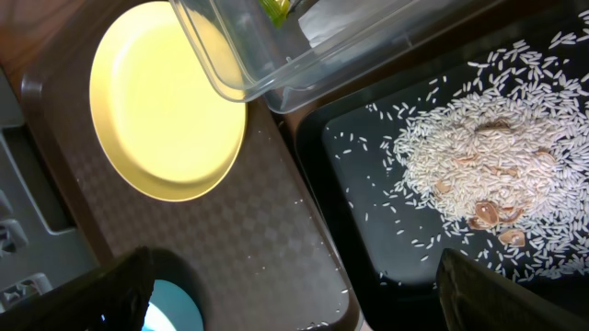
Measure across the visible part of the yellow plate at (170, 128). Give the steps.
True span ≈ 18.7 cm
Opposite edges: (105, 35), (215, 185)
Span in the image = √((215 − 105)² + (185 − 35)²) = 186 px
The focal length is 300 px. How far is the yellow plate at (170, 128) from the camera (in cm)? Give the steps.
Depth = focal length × true span ÷ span in the image = 300 × 18.7 ÷ 186 = 30.2 cm
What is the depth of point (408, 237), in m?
0.242
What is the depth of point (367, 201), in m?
0.249
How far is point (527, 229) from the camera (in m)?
0.210
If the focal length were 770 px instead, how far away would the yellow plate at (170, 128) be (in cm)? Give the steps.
Depth = focal length × true span ÷ span in the image = 770 × 18.7 ÷ 186 = 77.4 cm
